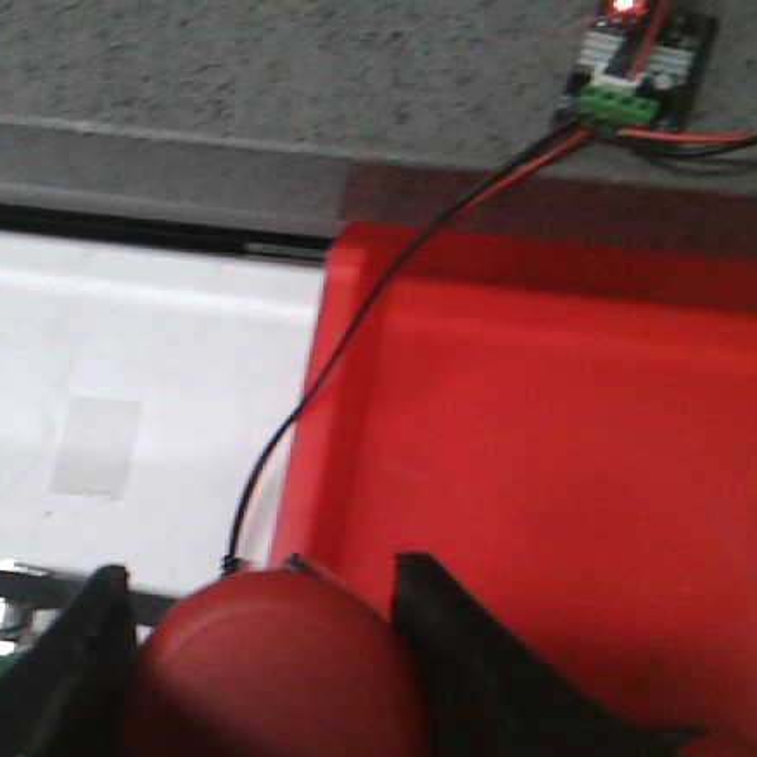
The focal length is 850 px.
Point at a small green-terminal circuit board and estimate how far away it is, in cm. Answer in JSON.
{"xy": [635, 63], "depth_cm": 24.0}
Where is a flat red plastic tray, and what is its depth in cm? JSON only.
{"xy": [574, 502], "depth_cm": 30.6}
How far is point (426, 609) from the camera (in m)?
0.097
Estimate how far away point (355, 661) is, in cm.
9.3
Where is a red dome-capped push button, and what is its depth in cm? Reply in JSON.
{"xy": [279, 699], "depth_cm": 9.0}
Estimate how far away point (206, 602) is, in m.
0.097
